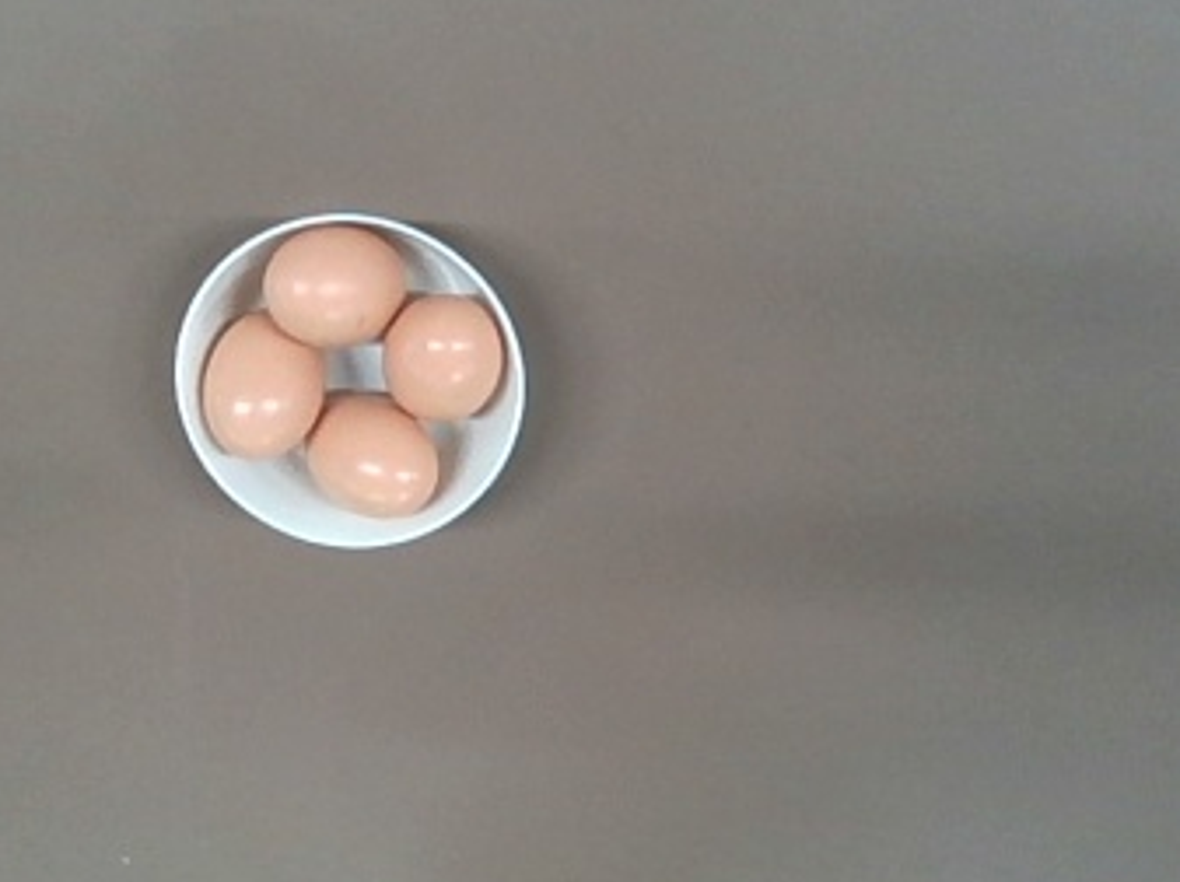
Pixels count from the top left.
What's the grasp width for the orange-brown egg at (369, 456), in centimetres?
It measures about 4.7 centimetres.
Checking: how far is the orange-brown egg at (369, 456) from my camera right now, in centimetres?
Roughly 46.3 centimetres.
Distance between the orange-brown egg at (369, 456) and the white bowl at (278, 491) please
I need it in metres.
Approximately 0.039 metres.
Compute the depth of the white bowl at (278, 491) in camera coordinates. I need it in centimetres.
About 48.1 centimetres.
